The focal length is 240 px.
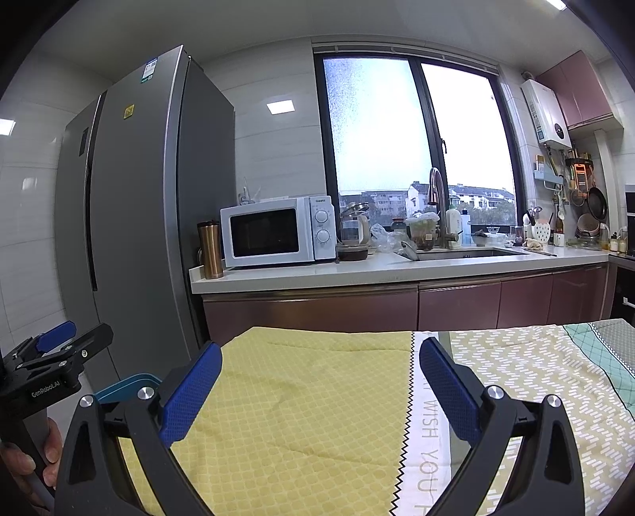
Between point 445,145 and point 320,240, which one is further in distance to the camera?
point 445,145

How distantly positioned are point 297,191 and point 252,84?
2.554ft

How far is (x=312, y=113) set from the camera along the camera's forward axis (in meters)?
1.144

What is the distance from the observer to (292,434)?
23.0cm

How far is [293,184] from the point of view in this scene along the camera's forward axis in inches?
48.14

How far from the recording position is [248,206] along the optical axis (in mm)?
892

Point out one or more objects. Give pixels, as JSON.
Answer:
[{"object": "patterned cloth", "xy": [528, 369]}]

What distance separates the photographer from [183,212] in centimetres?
73.8

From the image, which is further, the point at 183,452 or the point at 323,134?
the point at 323,134

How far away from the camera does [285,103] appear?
44.60 inches

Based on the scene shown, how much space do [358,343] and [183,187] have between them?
76.3cm

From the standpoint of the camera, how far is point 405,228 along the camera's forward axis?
1222mm

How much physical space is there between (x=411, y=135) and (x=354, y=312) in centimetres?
119.7

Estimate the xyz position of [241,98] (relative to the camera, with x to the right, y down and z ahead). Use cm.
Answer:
(-46.4, -105.7, 112.6)

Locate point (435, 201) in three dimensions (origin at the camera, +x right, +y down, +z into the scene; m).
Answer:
(0.520, -0.326, 0.964)

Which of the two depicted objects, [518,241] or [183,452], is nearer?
[183,452]

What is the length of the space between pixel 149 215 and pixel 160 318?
0.344 m

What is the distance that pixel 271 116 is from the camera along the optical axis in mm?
1153
